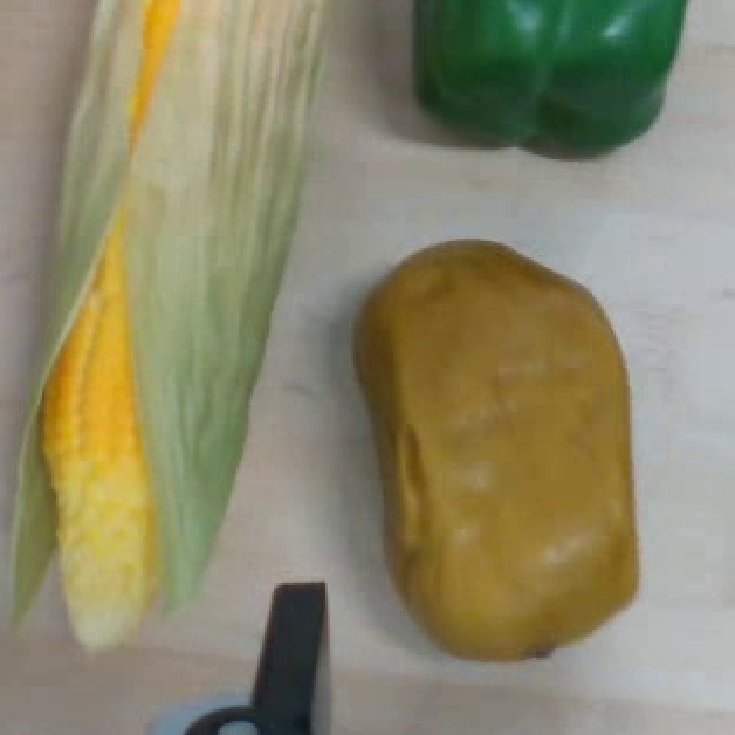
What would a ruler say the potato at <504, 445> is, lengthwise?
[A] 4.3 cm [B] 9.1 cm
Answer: [B] 9.1 cm
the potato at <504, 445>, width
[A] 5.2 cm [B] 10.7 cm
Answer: [A] 5.2 cm
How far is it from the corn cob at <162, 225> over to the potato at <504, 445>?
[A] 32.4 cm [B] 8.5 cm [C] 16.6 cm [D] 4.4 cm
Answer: [B] 8.5 cm
